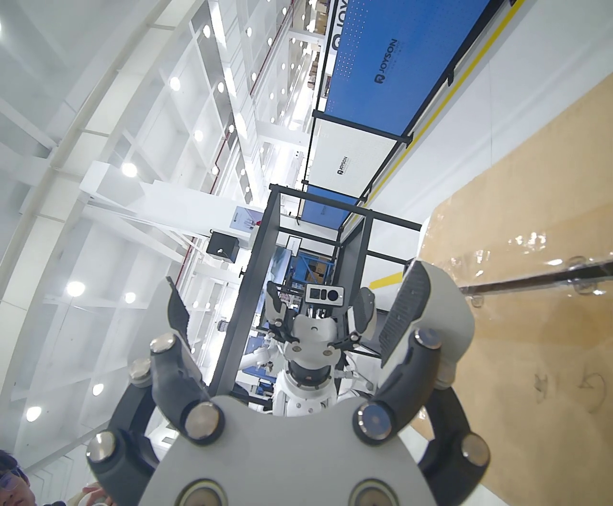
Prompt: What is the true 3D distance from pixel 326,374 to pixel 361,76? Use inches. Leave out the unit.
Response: 97.0

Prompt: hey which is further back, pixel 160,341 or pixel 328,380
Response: pixel 328,380

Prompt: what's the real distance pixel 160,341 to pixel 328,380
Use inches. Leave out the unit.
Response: 11.6

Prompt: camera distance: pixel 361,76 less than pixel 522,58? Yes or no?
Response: No

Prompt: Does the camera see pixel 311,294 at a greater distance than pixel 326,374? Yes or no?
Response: Yes

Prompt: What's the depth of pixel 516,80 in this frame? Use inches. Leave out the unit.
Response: 46.7

